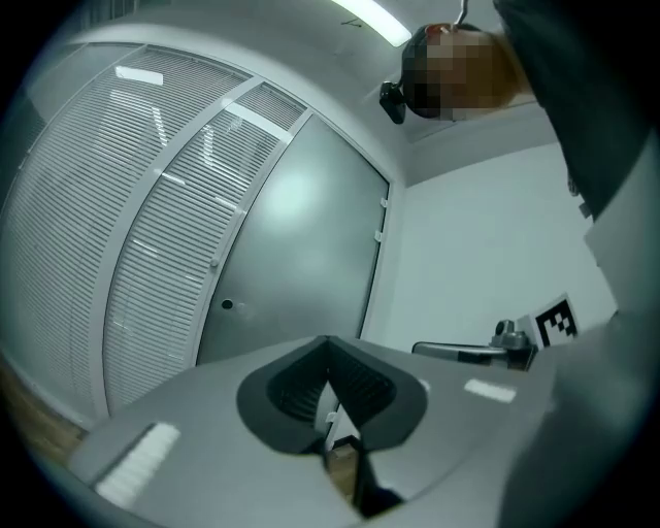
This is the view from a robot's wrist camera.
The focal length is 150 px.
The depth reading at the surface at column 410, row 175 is one hundred forty-six centimetres.
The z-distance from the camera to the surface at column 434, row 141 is one hundred thirty-four centimetres.
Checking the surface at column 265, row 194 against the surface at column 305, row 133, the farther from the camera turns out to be the surface at column 305, row 133.
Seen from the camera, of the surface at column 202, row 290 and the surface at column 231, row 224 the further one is the surface at column 231, row 224.
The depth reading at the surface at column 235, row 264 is fifty-nine centimetres.
